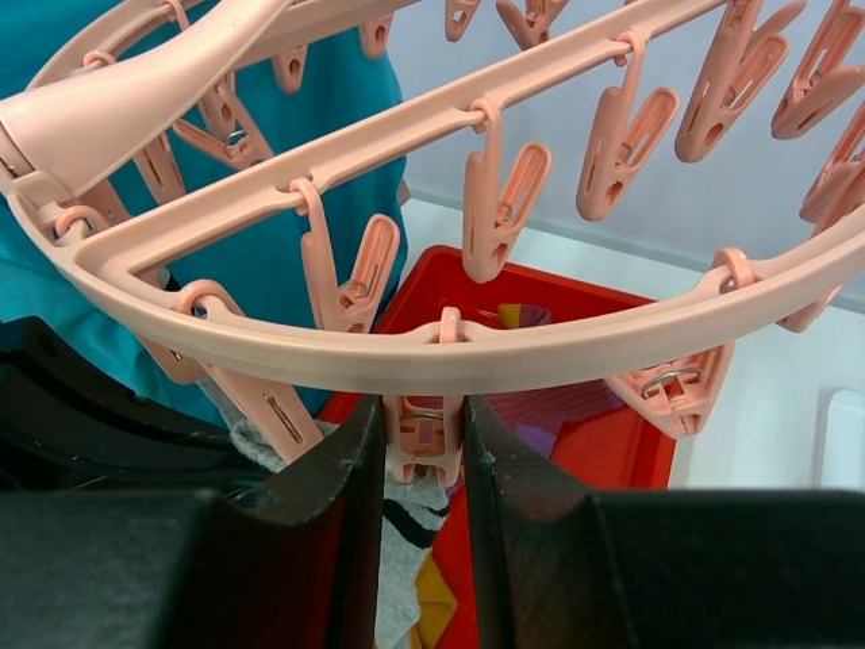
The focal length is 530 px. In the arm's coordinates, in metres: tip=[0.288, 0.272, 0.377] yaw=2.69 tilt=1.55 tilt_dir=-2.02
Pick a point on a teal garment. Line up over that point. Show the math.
Teal garment: pixel (346, 87)
Spot straight below the gripper: (465, 629)
Offset right in the picture ≈ -0.061 m
Offset up in the picture ≈ 0.303 m
Picture right, in the arm's axes = (cos(yaw), sin(yaw)) = (cos(2.69), sin(2.69)) = (-0.900, 0.436)
Picture up, in the arm's axes = (-sin(yaw), cos(yaw)) = (-0.436, -0.900)
Move = offset right × picture right + offset up × picture up = -0.061 × (-0.900, 0.436) + 0.303 × (-0.436, -0.900) = (-0.077, -0.299) m
New position = tip + move = (0.288, 0.272) + (-0.077, -0.299) = (0.211, -0.027) m
Distance to move = √((-0.077)² + (-0.299)²) = 0.309 m
Lined up before the move (within 0.02 m)? 0.309 ≥ 0.02, so no
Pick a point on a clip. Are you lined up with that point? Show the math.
Clip: pixel (619, 148)
Spot straight below the gripper: (465, 629)
Offset right in the picture ≈ 0.074 m
Offset up in the picture ≈ 0.095 m
Picture right, in the arm's axes = (cos(yaw), sin(yaw)) = (cos(2.69), sin(2.69)) = (-0.900, 0.436)
Picture up, in the arm's axes = (-sin(yaw), cos(yaw)) = (-0.436, -0.900)
Move = offset right × picture right + offset up × picture up = 0.074 × (-0.900, 0.436) + 0.095 × (-0.436, -0.900) = (-0.108, -0.053) m
New position = tip + move = (0.288, 0.272) + (-0.108, -0.053) = (0.180, 0.219) m
Distance to move = √((-0.108)² + (-0.053)²) = 0.120 m
Lined up (within 0.02 m)? 0.120 ≥ 0.02, so no
